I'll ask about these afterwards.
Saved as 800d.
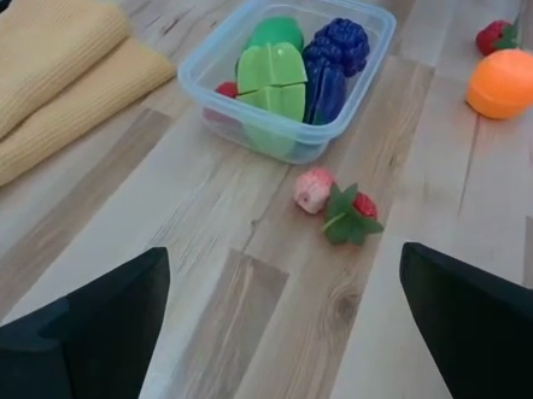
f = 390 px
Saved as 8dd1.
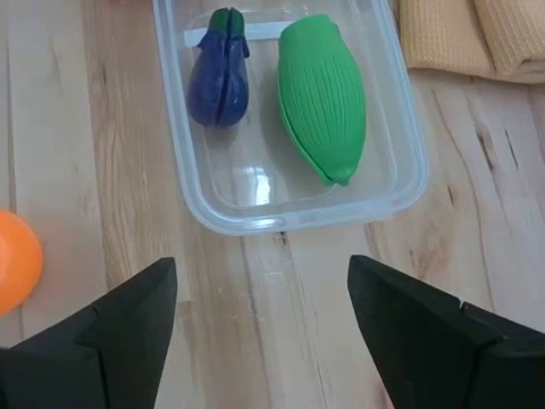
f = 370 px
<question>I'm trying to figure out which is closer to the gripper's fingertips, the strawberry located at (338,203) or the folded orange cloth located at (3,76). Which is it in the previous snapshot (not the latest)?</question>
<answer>strawberry</answer>
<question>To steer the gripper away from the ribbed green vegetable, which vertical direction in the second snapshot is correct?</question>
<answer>down</answer>
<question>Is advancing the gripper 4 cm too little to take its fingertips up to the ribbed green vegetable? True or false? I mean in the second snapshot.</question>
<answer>true</answer>
